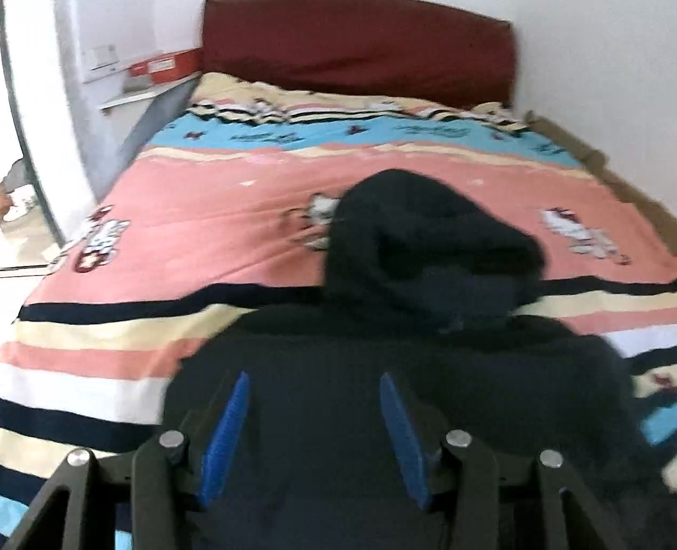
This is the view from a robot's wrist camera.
Of the two, point (355, 238) and point (535, 92), the one nearest the camera is point (355, 238).
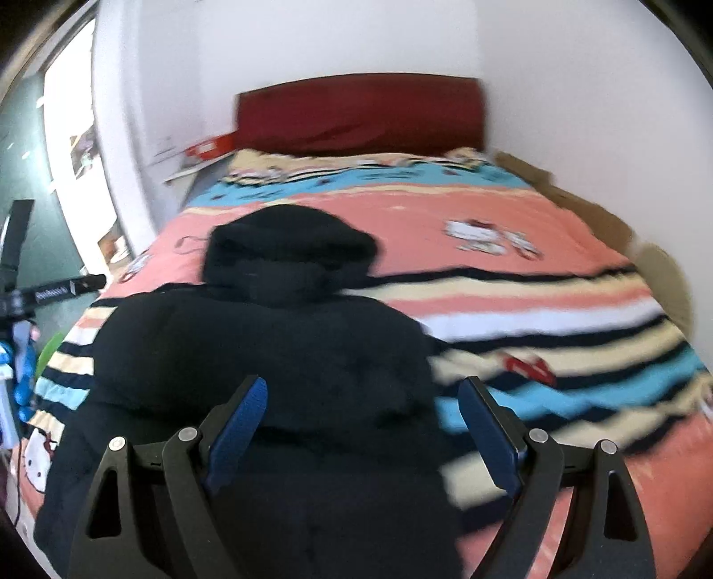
Of the two, point (478, 81) and point (205, 233), the one nearest the camera is point (205, 233).
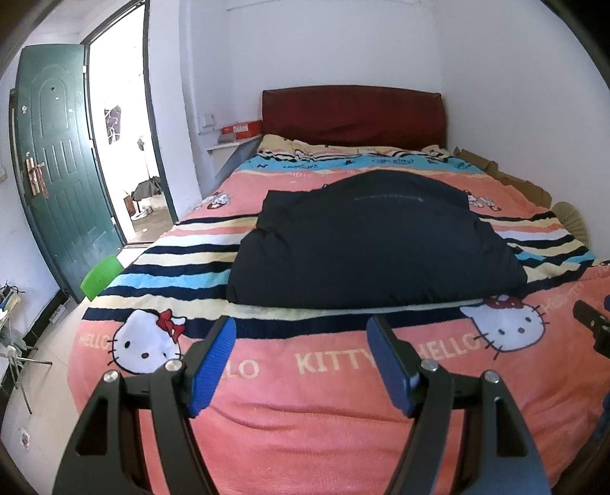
Of the two, point (244, 410) and point (155, 199), the one nearest the camera is point (244, 410).
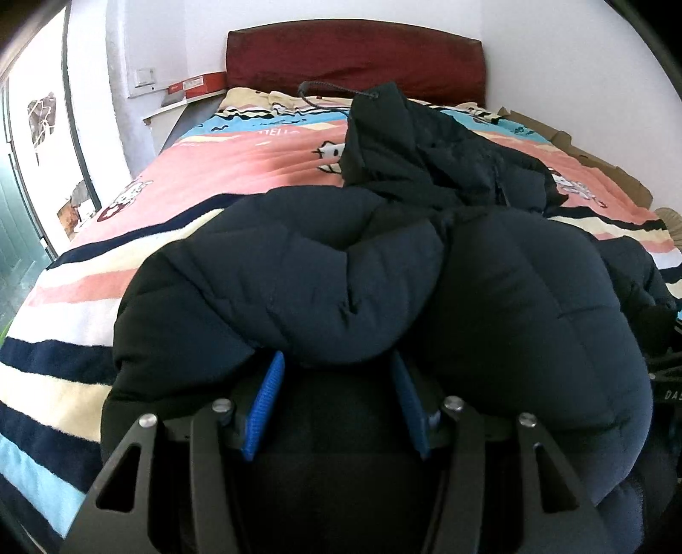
Of the two, point (143, 245) and point (255, 96), the one nearest the camera is point (143, 245).
